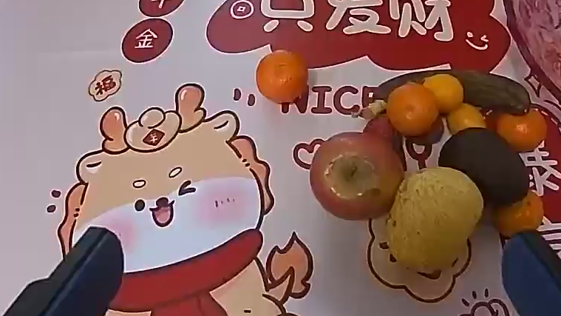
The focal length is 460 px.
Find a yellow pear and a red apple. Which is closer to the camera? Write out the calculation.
Yellow pear: at (434, 219), depth ≈ 26.9 cm
Red apple: at (356, 175), depth ≈ 30.3 cm
Compare the depths: 26.9 < 30.3
Closer: yellow pear
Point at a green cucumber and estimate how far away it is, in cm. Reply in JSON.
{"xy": [488, 92], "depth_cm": 35.5}
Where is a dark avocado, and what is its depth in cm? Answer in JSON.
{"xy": [484, 166], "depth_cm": 30.1}
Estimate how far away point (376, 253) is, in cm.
32.0
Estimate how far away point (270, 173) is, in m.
0.362
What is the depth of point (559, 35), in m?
0.447
